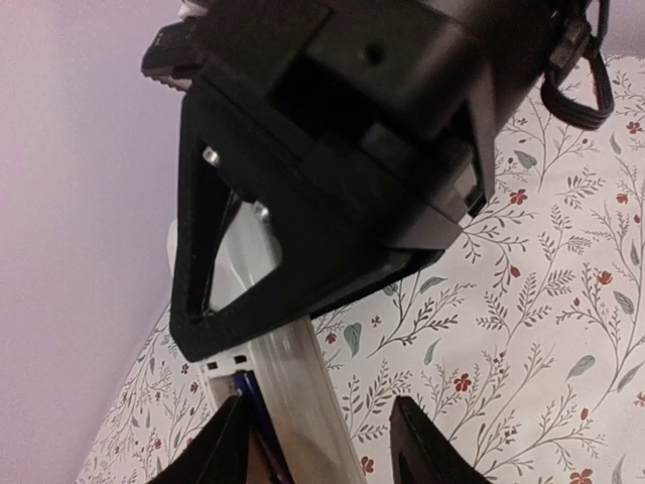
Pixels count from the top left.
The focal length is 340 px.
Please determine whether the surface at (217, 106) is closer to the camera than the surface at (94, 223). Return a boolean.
true
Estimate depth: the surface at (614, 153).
The surface at (614, 153) lies at roughly 246 mm from the camera.
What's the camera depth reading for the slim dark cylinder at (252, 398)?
The estimated depth of the slim dark cylinder at (252, 398) from the camera is 94 mm.
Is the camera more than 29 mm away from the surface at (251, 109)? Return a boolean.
true
